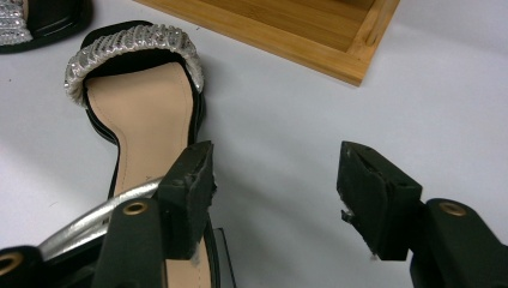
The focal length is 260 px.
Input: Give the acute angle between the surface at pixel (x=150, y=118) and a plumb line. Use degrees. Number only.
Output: 75
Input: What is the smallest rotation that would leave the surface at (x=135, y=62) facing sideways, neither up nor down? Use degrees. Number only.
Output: 13
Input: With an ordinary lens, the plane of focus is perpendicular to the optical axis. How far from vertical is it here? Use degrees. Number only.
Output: 65
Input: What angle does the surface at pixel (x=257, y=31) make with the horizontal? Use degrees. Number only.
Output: 4
